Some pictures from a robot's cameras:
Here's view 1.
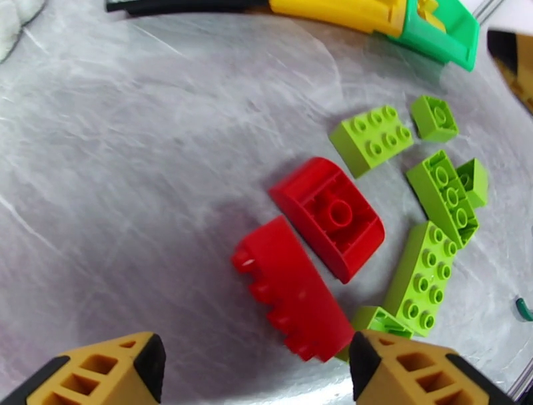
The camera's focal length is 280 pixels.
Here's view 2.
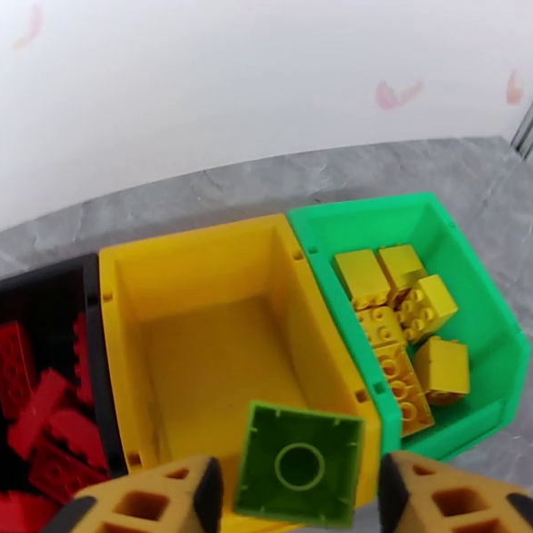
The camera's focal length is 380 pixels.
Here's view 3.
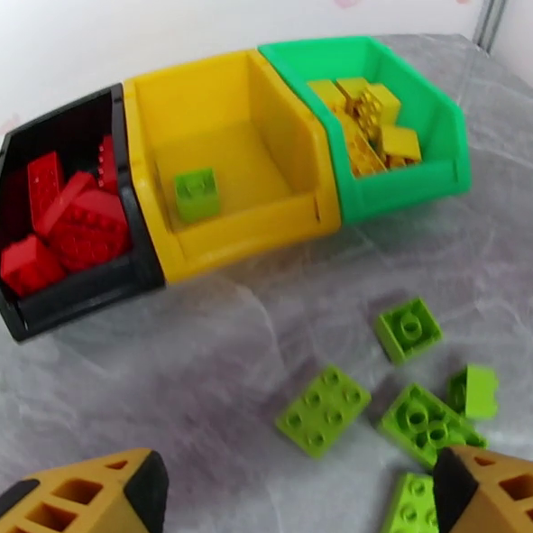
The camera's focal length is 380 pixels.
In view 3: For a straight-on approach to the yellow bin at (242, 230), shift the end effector 0.04 meters left and 0.01 meters up.
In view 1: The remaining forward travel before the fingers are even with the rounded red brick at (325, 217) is 0.06 meters.
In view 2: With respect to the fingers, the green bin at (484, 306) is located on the right.
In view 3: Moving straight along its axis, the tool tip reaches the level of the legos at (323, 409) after 0.09 meters.
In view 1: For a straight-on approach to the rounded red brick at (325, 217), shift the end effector 0.03 meters right and 0.02 meters up.
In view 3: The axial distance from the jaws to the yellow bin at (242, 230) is 0.16 meters.
